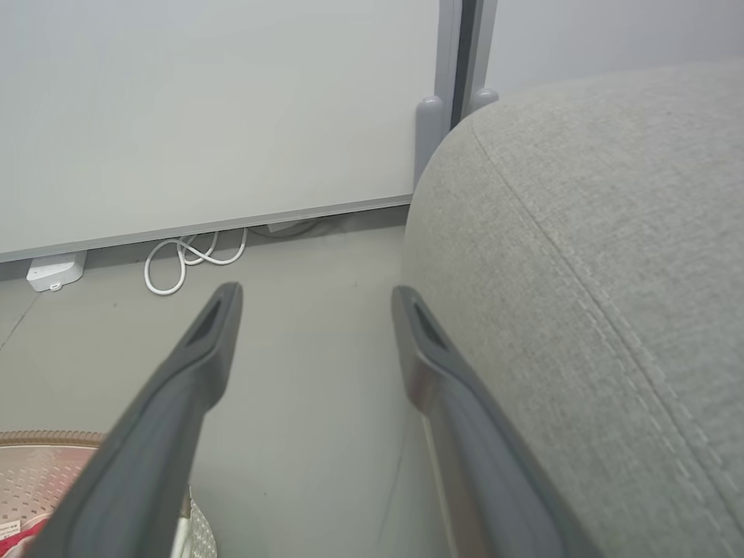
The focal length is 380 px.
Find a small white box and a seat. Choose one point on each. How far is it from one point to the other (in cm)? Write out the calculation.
Small white box: pixel (55, 271), depth ≈ 71.5 cm
Seat: pixel (641, 233), depth ≈ 14.4 cm
Difference in the image plane ≈ 63.2 cm
Depth difference = 71.5 - 14.4 = 57.1 cm
Total distance = √(difference in the image plane² + depth difference²) = √(63.2² + 57.1²) = 85.2 cm
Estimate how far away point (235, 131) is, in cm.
56.7
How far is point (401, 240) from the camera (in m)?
0.694
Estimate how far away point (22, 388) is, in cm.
56.1
